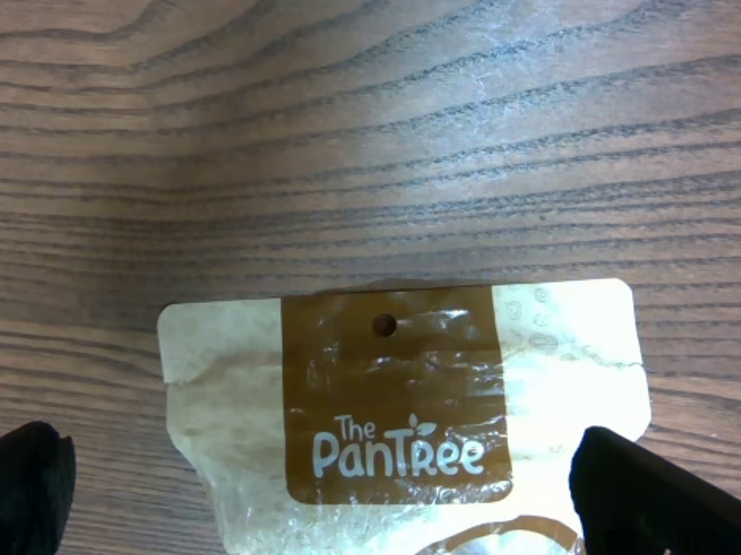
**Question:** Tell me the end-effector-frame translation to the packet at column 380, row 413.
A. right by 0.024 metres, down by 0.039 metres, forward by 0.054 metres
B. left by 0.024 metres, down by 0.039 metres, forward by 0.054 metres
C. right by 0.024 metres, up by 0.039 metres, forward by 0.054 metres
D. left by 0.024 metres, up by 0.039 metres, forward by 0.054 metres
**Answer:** A. right by 0.024 metres, down by 0.039 metres, forward by 0.054 metres

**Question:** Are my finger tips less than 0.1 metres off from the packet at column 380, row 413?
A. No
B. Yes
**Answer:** B. Yes

